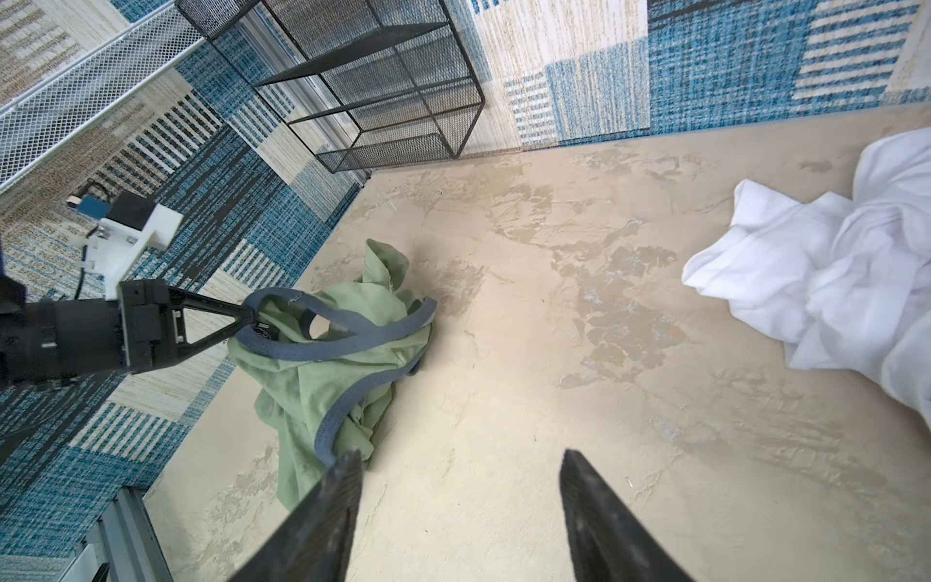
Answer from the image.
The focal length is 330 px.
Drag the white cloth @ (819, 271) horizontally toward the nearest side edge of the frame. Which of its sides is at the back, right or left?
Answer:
left
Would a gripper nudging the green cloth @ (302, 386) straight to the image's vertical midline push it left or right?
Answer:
right
